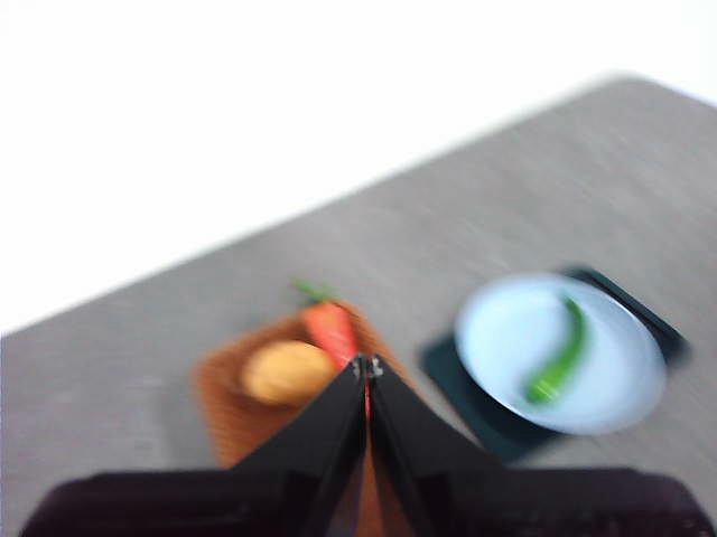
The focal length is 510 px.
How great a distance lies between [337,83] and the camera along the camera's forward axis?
741 millimetres

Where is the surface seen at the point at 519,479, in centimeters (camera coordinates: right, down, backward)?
(1.7, 2.3, -5.6)

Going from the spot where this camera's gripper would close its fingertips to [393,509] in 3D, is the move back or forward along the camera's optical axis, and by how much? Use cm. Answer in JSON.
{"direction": "back", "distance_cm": 4.1}

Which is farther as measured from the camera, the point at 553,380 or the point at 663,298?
the point at 663,298

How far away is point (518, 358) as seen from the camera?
58.9cm

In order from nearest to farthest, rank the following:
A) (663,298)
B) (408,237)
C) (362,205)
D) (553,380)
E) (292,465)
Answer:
(292,465) < (553,380) < (663,298) < (408,237) < (362,205)

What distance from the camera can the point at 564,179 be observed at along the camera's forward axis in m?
0.825

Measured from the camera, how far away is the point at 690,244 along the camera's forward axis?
692 millimetres

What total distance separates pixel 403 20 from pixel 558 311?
463 mm

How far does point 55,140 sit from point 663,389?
2.422 ft

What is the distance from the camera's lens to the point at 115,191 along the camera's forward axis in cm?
66.8

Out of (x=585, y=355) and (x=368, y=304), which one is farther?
(x=368, y=304)

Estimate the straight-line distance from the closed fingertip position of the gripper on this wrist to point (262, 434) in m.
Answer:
0.449

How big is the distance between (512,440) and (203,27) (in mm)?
583

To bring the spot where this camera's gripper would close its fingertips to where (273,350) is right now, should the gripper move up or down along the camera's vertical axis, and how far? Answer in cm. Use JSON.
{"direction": "down", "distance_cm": 6.2}

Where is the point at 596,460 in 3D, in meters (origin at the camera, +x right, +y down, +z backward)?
(0.224, 0.187, -0.500)

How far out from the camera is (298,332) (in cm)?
57.4

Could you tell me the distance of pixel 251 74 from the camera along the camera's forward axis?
2.191 ft

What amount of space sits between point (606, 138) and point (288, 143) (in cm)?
55.5

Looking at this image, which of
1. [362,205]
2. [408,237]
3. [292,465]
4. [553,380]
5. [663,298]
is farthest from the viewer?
[362,205]

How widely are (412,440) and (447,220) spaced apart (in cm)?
71.6

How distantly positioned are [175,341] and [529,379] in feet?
1.454

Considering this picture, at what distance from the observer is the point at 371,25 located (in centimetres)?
71.5

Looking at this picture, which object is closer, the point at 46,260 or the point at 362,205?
the point at 46,260

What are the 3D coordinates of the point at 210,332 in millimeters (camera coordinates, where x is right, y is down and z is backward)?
(-207, 84, -672)

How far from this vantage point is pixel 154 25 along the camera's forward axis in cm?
58.2

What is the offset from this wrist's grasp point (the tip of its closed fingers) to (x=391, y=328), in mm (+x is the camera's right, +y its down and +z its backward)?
(32, 49, -513)
